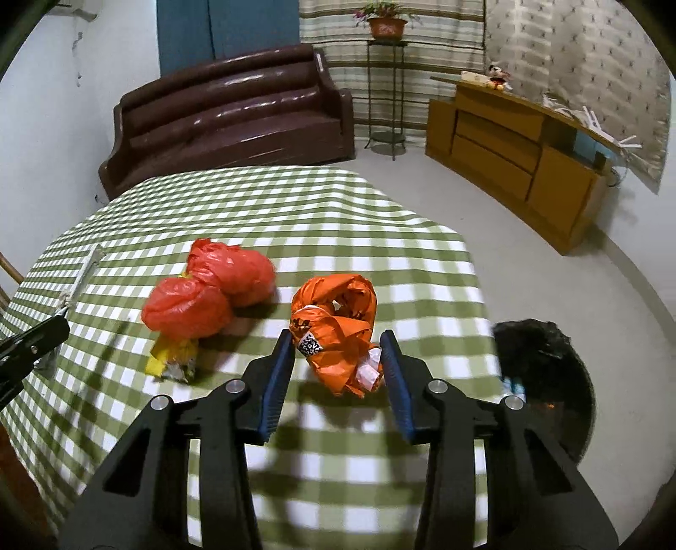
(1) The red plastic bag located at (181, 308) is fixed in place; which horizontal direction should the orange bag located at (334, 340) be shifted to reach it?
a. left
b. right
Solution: a. left
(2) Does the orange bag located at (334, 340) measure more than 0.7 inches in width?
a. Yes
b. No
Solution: a. Yes
